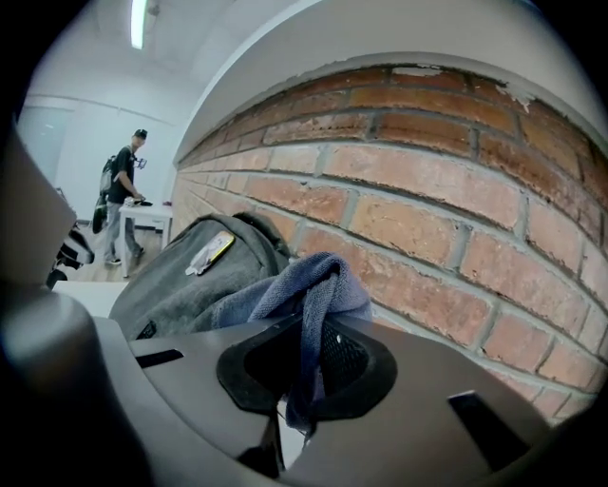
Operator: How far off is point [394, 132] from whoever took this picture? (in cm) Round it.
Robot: Point [394, 132] sits about 13cm away.
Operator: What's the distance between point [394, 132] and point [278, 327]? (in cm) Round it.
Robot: They're about 22cm apart.
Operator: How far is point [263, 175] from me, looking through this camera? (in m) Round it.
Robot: Its depth is about 0.25m.
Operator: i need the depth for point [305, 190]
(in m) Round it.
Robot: 0.19m, roughly.
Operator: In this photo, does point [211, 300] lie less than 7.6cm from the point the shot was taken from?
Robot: No.
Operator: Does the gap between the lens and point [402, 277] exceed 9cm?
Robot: Yes.
